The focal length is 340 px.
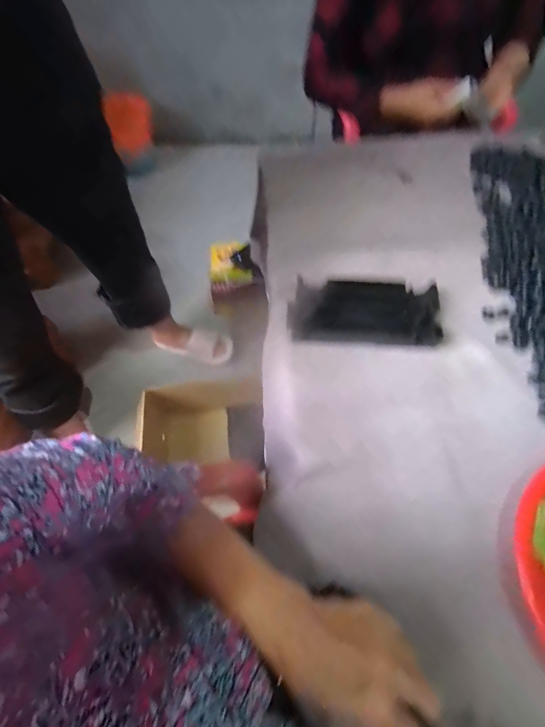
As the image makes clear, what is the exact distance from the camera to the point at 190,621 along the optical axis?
307mm

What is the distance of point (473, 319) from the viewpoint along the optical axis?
1.570ft

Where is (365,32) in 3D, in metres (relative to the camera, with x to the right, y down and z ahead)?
(0.202, -0.717, 0.749)

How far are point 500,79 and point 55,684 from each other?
105.6 cm

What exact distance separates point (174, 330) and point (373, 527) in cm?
82.4

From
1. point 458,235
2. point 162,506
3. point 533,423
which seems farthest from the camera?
point 458,235

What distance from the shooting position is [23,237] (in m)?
1.04

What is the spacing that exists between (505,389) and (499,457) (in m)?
0.10

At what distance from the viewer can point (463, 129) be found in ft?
2.27

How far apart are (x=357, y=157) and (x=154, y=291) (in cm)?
51.4

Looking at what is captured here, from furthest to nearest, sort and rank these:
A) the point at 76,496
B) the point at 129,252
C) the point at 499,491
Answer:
the point at 129,252, the point at 499,491, the point at 76,496

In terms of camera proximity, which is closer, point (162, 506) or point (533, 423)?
point (162, 506)

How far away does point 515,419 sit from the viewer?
413mm

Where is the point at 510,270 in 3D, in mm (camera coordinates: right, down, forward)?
(363, -141, 517)

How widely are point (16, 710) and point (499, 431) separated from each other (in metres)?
0.47

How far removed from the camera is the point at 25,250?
1.06m

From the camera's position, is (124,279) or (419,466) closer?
(419,466)

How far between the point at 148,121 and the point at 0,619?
72.48 inches

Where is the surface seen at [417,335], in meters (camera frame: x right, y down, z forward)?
(0.192, -0.036, 0.447)

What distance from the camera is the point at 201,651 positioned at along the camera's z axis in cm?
29.1

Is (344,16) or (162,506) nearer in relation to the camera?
(162,506)

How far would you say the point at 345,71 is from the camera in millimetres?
799

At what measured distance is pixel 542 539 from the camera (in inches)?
13.16
